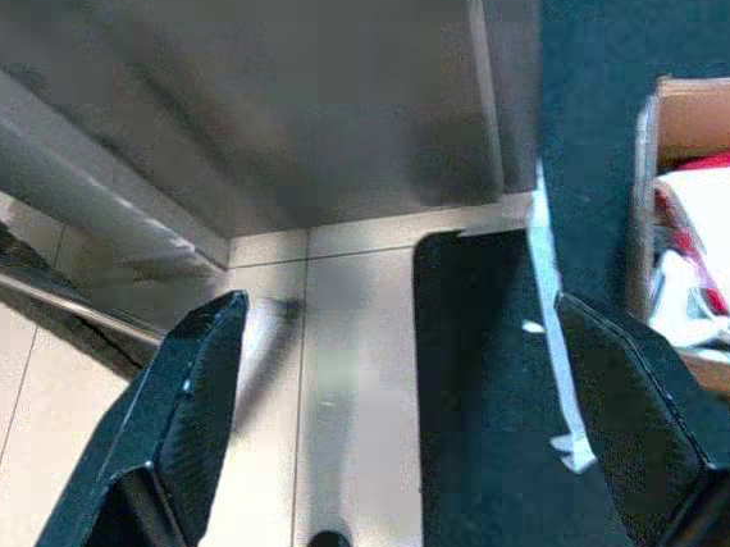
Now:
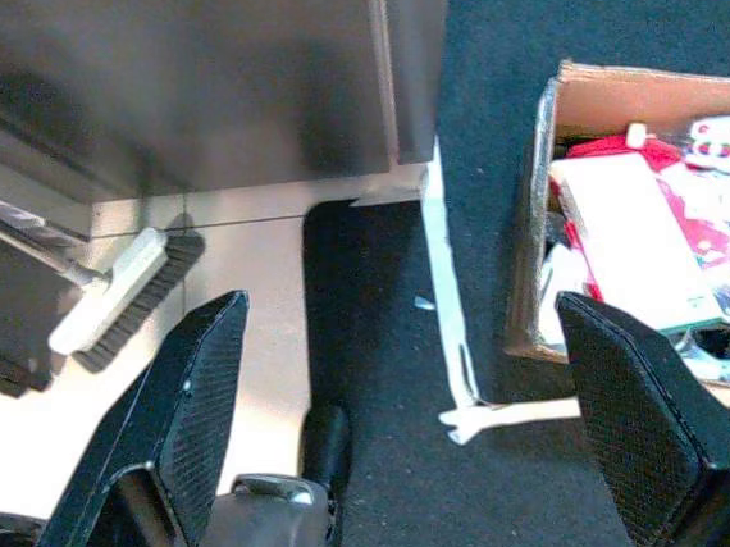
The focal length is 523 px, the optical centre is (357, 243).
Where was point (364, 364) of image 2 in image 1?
[472, 385]
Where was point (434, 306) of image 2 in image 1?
[543, 329]
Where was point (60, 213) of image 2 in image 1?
[206, 244]
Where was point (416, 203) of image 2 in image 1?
[523, 231]
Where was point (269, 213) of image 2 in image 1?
[382, 244]
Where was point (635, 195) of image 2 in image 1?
out of view
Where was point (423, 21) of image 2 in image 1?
[515, 39]
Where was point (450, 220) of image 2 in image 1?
[557, 246]
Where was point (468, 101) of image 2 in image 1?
[571, 136]
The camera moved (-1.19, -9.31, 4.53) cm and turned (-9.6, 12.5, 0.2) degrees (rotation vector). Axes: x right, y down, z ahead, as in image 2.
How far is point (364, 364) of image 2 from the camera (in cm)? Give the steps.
Match in image 1: (472, 385)
Lens distortion: small
Without the rotation = (472, 385) rotated by (9.6, -12.5, -0.2) degrees = (355, 292)
Shift in y = 292 − 364 = -72 px
Pixels from centre = 292 − 243 = 49 px
Depth = (focal length × move down − pixels from centre × move ahead) / shift = (523 × (-9.31) − 49 × 4.53) / (-72) = (-4869.13 − 221.97) / (-72) = -5091.1 / (-72) = 70.7 cm
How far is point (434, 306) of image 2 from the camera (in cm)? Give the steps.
Match in image 1: (543, 329)
Lens distortion: small
Without the rotation = (543, 329) rotated by (9.6, -12.5, -0.2) degrees = (420, 238)
Shift in y = 238 − 306 = -68 px
Pixels from centre = 238 − 243 = -5 px
Depth = (focal length × move down − pixels from centre × move ahead) / shift = (523 × (-9.31) − (-5) × 4.53) / (-68) = (-4869.13 − (-22.65)) / (-68) = -4846.48 / (-68) = 71.3 cm
